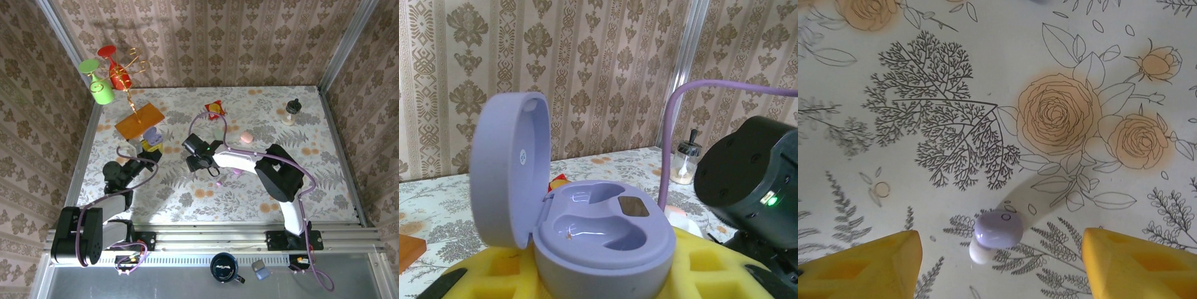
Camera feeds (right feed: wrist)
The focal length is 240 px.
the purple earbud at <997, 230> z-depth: 10 centimetres
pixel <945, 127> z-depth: 12 centimetres
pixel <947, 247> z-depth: 12 centimetres
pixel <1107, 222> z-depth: 12 centimetres
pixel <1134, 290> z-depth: 6 centimetres
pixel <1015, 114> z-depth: 12 centimetres
